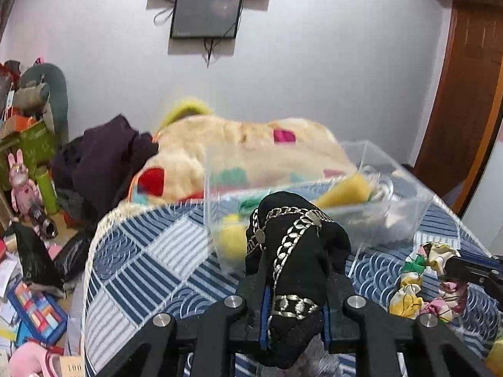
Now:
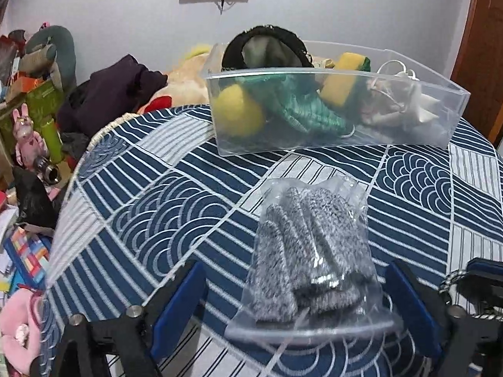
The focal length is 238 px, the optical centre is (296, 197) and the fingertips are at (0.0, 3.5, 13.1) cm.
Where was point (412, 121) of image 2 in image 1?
[380, 228]
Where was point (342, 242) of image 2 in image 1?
[316, 353]
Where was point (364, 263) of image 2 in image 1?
[331, 364]
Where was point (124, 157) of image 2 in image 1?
[138, 263]
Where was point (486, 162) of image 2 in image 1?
[448, 246]
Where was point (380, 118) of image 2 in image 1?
[353, 223]
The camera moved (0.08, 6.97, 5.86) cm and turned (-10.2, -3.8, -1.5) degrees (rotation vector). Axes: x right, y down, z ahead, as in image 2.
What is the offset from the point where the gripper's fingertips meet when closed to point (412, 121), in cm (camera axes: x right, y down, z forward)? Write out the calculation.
Same point in image 1: (380, 228)
Lens distortion: too large to triangulate
Estimated depth ≈ 20.7 cm
Right of the camera ≈ 11.6 cm
Down from the camera ≈ -7.5 cm
From the fingertips = (right, down, depth) - fingertips = (11.6, -7.5, 20.7) - (0.0, 3.5, 13.1) = (11.6, -11.0, 7.6) cm
If I closed now, would that point be between the fingertips? no
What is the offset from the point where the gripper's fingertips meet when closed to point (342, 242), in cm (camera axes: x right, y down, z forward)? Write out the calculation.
Same point in image 1: (316, 353)
Lens distortion: too large to triangulate
Estimated depth ≈ 11.4 cm
Right of the camera = (x - centre x) · depth / focal length = (342 - 296) · 11.4 / 238 = 2.2 cm
Down from the camera = (y - centre y) · depth / focal length = (242 - 197) · 11.4 / 238 = 2.2 cm
From the fingertips = (right, down, depth) - fingertips = (2.2, 2.2, 11.4) - (0.0, 3.5, 13.1) = (2.2, -1.3, -1.7) cm
If I closed now, would that point be between the fingertips? maybe
